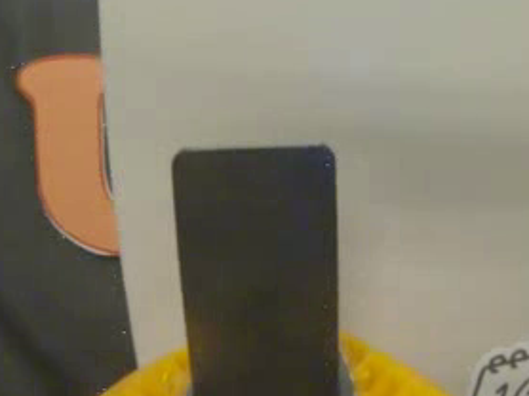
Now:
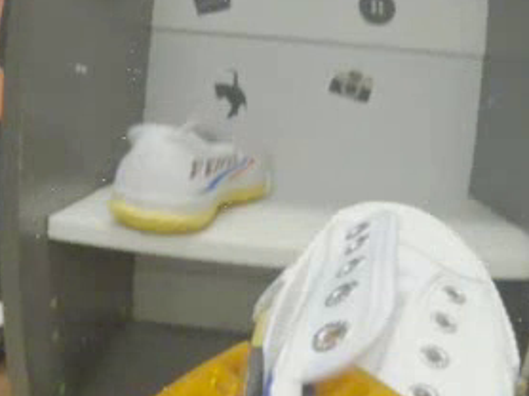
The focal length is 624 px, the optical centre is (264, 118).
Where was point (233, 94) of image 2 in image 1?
hidden
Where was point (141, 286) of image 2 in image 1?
hidden
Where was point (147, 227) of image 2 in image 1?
hidden
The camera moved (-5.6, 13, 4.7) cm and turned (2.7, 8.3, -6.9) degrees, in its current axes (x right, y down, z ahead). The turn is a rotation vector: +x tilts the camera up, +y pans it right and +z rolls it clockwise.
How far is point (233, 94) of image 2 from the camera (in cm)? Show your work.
Same point in image 1: hidden, so can't triangulate
Depth ≈ 63.2 cm
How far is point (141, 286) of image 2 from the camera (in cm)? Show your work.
Same point in image 1: hidden, so can't triangulate
Depth ≈ 63.8 cm
